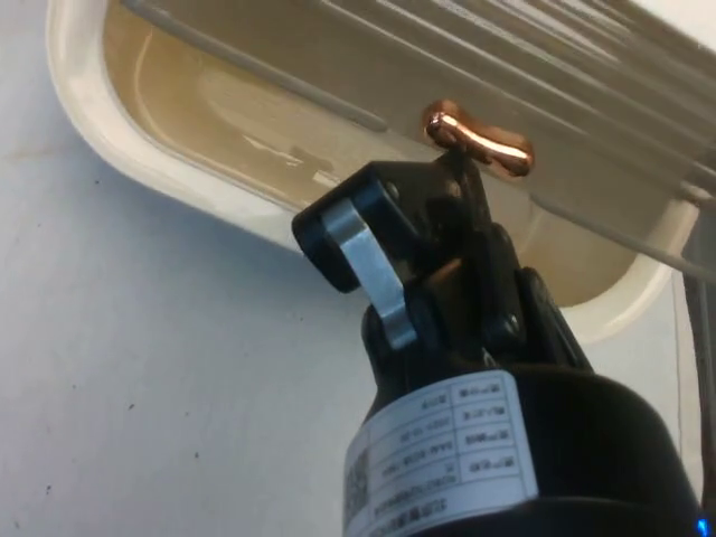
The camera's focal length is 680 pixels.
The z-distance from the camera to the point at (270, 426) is 0.494 m.
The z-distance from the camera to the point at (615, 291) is 0.374 m.
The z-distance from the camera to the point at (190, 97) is 0.445 m.
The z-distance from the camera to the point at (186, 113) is 0.446 m.
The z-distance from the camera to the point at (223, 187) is 0.330 m.
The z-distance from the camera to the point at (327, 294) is 0.487 m.
